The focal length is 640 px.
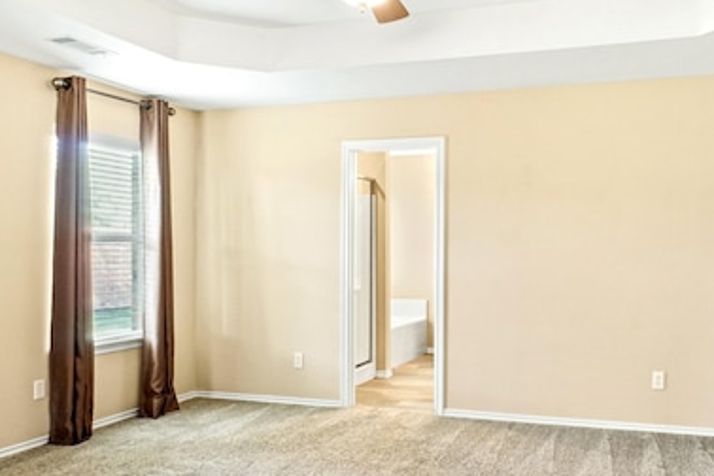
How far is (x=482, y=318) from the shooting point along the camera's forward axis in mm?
4811

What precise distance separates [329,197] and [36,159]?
6.71ft

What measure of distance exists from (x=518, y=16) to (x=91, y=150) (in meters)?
3.20

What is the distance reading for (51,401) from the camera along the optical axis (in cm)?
454

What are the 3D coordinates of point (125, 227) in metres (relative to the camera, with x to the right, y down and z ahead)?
(-1.75, -0.08, 5.23)

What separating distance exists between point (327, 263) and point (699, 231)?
2.91m

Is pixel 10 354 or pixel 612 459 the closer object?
pixel 612 459

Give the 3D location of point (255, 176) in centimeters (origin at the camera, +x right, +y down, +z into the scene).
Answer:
(-84, -52, 567)

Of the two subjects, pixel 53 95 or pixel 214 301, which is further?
pixel 214 301

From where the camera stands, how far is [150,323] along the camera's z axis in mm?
5241

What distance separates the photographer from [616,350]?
172 inches

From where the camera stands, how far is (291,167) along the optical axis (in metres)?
5.54

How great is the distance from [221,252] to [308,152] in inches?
46.7

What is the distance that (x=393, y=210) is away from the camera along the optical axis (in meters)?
8.46

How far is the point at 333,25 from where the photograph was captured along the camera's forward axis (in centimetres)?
445

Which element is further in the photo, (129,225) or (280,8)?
(129,225)

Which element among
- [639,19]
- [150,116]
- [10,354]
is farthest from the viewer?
[150,116]

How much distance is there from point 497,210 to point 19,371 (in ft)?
11.2

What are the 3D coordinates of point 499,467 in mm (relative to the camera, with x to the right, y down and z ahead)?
(853, 1372, 3693)

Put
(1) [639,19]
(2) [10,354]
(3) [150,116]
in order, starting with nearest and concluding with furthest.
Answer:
(1) [639,19], (2) [10,354], (3) [150,116]

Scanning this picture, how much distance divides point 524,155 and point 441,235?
0.88m

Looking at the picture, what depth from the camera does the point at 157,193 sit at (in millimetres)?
5239

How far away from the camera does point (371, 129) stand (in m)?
5.25
